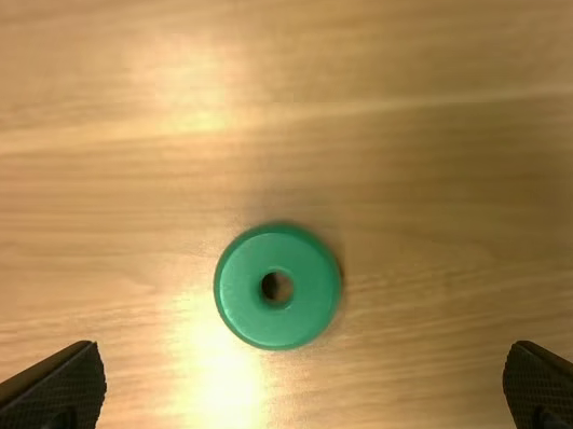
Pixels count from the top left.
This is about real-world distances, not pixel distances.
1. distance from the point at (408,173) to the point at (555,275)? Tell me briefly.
Roughly 0.085 m in a straight line.
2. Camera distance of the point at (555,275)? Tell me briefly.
Close to 0.196 m.
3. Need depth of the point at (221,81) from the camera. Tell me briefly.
0.209 m.
